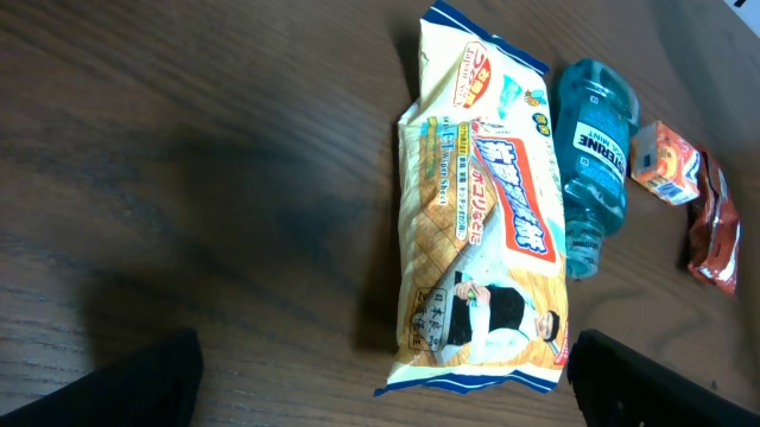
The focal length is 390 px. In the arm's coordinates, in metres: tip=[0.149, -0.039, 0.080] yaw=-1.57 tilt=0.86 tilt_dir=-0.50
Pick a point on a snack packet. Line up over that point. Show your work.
Snack packet: at (481, 330)
Where the gripper would land: (278, 336)
Error right in the picture ≈ 0.077 m
Error up in the picture ≈ 0.004 m
Picture right, in the arm's axes = (cos(yaw), sin(yaw)) = (cos(-1.57), sin(-1.57)) = (0.001, -1.000)
Picture up, in the arm's axes = (-sin(yaw), cos(yaw)) = (1.000, 0.001)
Move = error right · picture right + error up · picture up = 0.077 · (0.001, -1.000) + 0.004 · (1.000, 0.001) = (0.004, -0.077) m
New position = tip + move = (0.149, -0.039) + (0.004, -0.077) = (0.153, -0.116) m
Distance to move = √(0.004² + (-0.077)²) = 0.077 m
Lined up before the move (within 0.02 m)? 0.077 ≥ 0.02, so no
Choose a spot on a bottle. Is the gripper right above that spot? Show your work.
Bottle: at (597, 116)
Where the gripper would land: (278, 336)
Error right in the picture ≈ 0.212 m
Error up in the picture ≈ 0.154 m
Picture right, in the arm's axes = (cos(yaw), sin(yaw)) = (cos(-1.57), sin(-1.57)) = (0.001, -1.000)
Picture up, in the arm's axes = (-sin(yaw), cos(yaw)) = (1.000, 0.001)
Move = error right · picture right + error up · picture up = 0.212 · (0.001, -1.000) + 0.154 · (1.000, 0.001) = (0.154, -0.212) m
New position = tip + move = (0.149, -0.039) + (0.154, -0.212) = (0.303, -0.251) m
Distance to move = √(0.154² + (-0.212)²) = 0.262 m
Lined up (within 0.02 m)? 0.262 ≥ 0.02, so no
